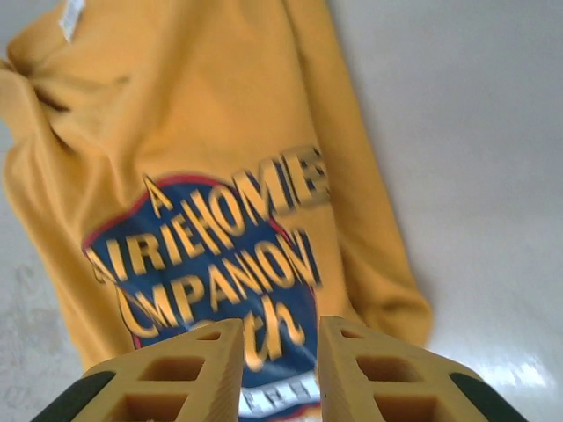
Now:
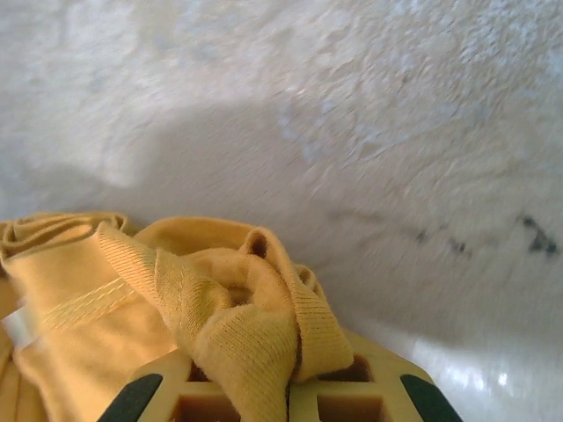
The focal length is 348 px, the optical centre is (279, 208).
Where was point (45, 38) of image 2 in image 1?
out of view
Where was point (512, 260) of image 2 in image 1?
out of view
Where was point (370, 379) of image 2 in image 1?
on the gripper
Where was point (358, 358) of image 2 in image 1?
on the gripper
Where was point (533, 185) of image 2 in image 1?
out of view
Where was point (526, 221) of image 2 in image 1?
out of view
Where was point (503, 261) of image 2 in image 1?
out of view
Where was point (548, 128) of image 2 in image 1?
out of view
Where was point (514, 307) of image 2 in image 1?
out of view
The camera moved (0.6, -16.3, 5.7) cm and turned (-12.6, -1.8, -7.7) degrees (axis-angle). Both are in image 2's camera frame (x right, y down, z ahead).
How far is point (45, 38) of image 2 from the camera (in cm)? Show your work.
In image 1: out of view, so can't triangulate
Estimated depth ≈ 14.8 cm
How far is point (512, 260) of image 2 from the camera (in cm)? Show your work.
In image 1: out of view, so can't triangulate
Estimated depth ≈ 8.1 cm
